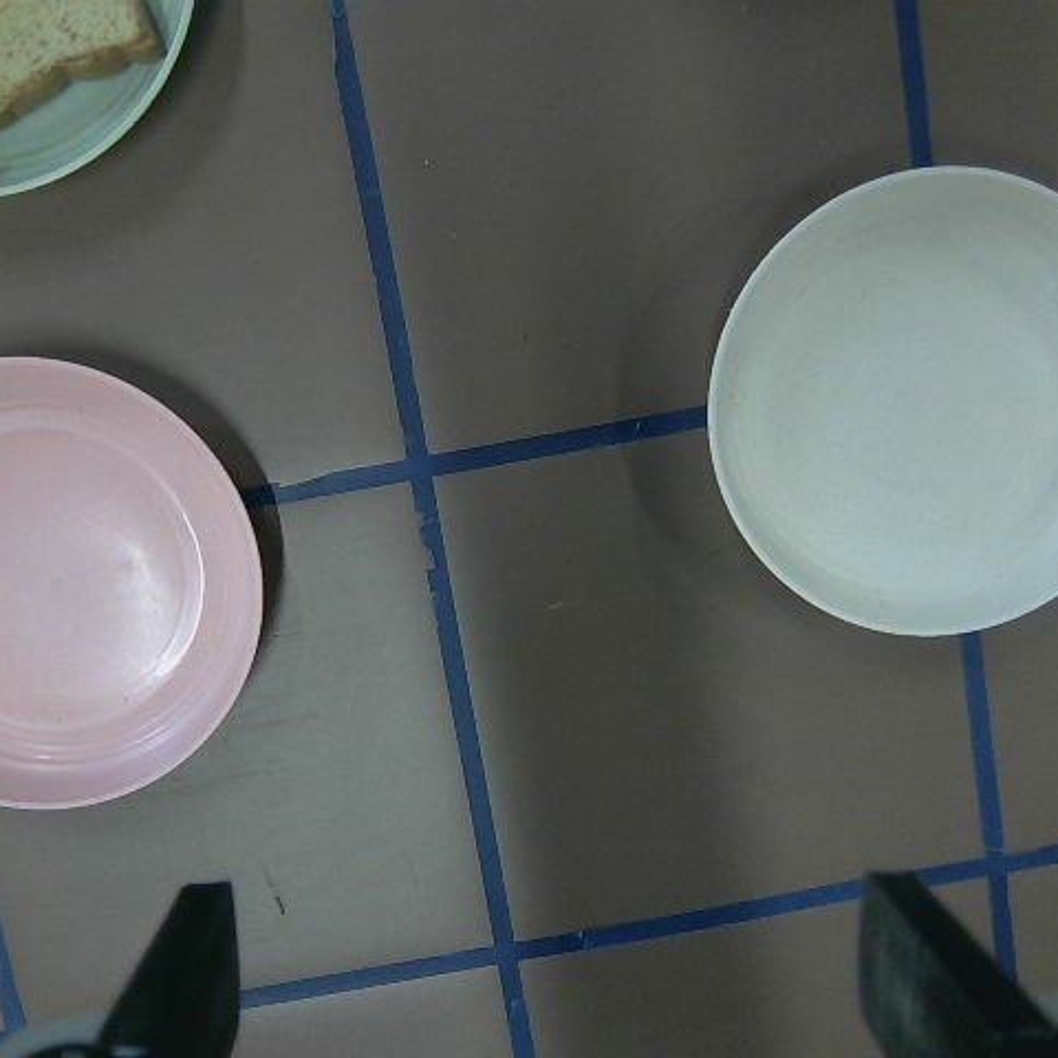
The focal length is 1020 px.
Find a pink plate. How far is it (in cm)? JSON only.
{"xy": [29, 580], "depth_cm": 47.2}
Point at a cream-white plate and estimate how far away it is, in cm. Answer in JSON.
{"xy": [935, 402], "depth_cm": 46.3}
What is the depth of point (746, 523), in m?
0.45
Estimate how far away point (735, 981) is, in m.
0.50
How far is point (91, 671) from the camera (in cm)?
47.7
